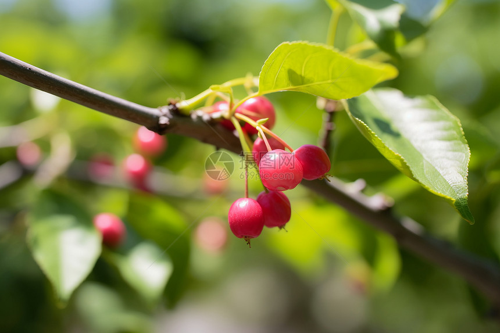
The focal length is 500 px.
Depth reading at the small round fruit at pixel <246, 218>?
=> 5.2 in
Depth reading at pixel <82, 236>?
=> 7.5 in
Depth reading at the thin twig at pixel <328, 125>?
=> 7.0 in
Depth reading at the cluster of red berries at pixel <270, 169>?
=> 4.9 in
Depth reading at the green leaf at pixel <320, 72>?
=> 5.1 in
